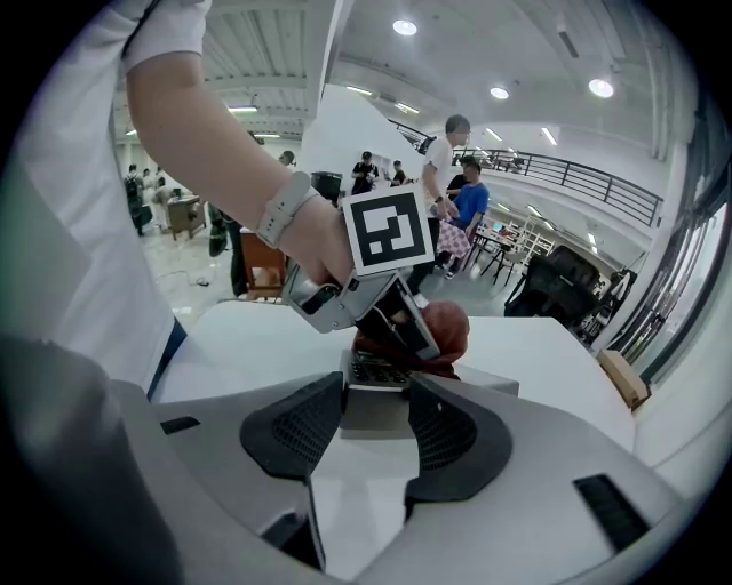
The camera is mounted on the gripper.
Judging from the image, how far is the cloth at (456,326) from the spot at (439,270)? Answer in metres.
2.601 m
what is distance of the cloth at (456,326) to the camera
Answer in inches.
7.5 in
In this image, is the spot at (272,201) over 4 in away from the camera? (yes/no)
Yes
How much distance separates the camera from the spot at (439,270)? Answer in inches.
101.3 in
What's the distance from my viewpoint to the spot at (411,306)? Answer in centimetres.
16.2 cm
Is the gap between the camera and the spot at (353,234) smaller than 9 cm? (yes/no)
No
